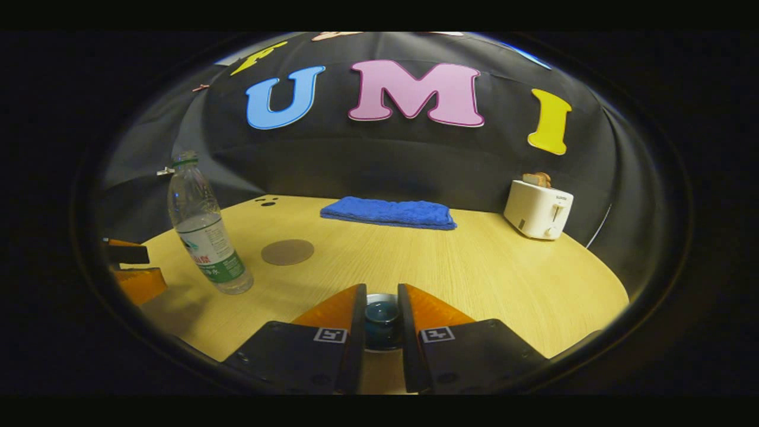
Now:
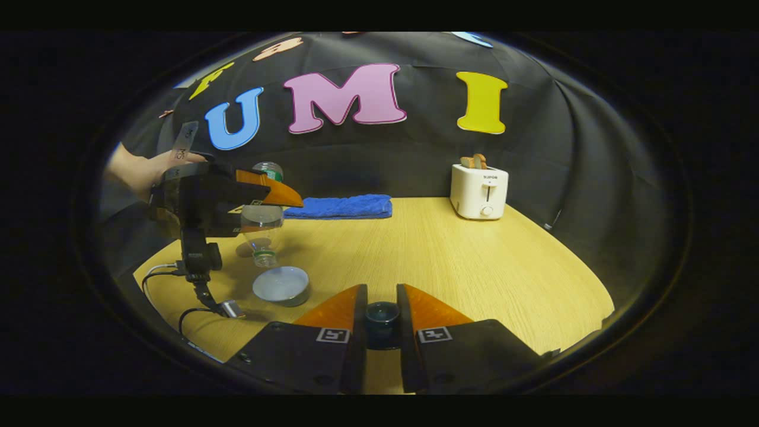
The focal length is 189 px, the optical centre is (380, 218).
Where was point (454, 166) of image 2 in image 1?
[516, 181]
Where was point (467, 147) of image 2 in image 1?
[530, 164]
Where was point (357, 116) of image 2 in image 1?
[432, 113]
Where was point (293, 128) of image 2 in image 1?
[354, 113]
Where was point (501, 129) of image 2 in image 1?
[563, 151]
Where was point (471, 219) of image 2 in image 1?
[533, 238]
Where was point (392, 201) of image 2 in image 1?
[450, 212]
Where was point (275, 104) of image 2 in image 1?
[337, 85]
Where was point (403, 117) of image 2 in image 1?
[480, 123]
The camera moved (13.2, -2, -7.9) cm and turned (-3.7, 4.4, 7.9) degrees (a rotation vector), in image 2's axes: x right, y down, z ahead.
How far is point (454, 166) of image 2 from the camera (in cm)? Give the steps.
Match in image 1: (516, 181)
Lens distortion: too large to triangulate
Depth ≈ 59.1 cm
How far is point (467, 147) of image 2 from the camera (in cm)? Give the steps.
Match in image 1: (530, 164)
Lens distortion: too large to triangulate
Depth ≈ 55.8 cm
